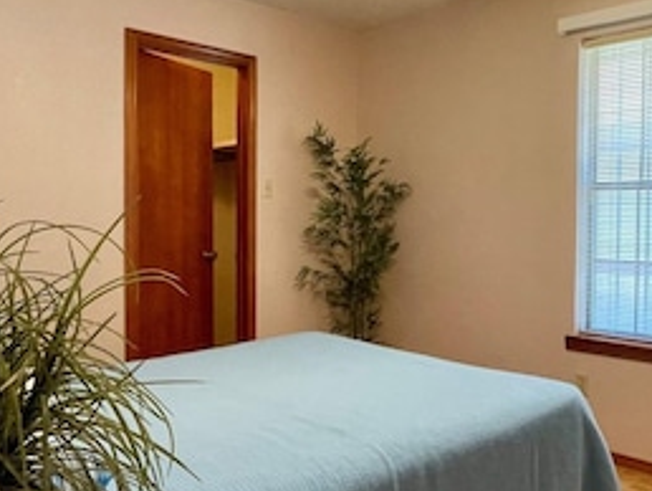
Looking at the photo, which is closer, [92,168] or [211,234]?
[92,168]

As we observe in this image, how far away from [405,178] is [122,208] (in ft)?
5.33

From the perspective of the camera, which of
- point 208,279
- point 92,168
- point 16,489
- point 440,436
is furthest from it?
point 208,279

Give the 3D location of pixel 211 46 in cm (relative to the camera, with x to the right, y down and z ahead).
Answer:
(-58, -110, 387)

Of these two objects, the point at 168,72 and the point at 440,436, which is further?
the point at 168,72

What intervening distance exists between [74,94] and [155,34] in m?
0.55

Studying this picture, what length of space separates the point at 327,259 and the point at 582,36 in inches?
82.9

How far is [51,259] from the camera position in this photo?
3.36m

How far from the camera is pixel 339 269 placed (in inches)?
173

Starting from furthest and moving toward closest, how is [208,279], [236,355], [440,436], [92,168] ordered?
[208,279]
[92,168]
[236,355]
[440,436]

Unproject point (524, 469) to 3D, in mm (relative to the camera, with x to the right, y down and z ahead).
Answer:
(597, 666, 1870)

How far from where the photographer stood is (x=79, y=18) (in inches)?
136

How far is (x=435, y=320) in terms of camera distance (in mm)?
4031

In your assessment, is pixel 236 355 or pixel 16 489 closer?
pixel 16 489

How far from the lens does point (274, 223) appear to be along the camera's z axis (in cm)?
415

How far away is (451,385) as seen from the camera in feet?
7.06

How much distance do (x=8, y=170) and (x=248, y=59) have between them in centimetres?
142

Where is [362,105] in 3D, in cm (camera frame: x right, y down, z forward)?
(29, -95, 450)

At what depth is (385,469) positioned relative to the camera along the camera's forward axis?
62.6 inches

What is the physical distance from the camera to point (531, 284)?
3.43m

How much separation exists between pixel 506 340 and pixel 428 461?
2075mm

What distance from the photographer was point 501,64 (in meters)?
3.54

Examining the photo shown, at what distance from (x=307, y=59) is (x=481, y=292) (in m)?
1.83
